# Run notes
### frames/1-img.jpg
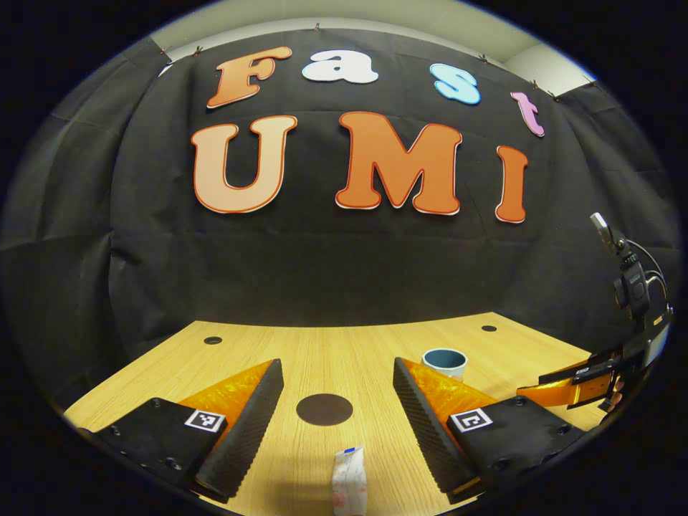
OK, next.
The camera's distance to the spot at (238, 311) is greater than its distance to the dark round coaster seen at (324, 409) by 353 millimetres.
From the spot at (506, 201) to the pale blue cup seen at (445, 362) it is 609 millimetres.
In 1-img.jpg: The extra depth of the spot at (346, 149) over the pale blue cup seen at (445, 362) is 239 millimetres.
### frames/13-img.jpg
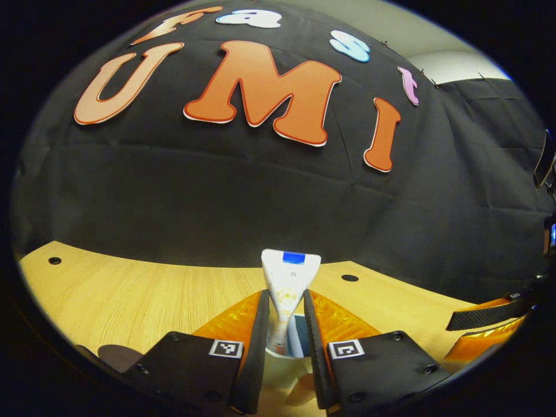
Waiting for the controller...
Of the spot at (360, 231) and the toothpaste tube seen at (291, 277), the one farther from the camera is the spot at (360, 231).
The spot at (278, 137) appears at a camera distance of 418 millimetres.
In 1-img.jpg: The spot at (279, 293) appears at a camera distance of 608 millimetres.
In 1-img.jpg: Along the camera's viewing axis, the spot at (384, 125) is 500 millimetres out.
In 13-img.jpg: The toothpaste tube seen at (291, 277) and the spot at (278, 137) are 380 millimetres apart.
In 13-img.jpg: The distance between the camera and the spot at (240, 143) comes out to 395 millimetres.
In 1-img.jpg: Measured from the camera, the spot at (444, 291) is 646 millimetres away.
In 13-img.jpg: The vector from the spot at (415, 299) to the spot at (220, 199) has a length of 561 millimetres.
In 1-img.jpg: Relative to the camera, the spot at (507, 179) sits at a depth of 559 millimetres.
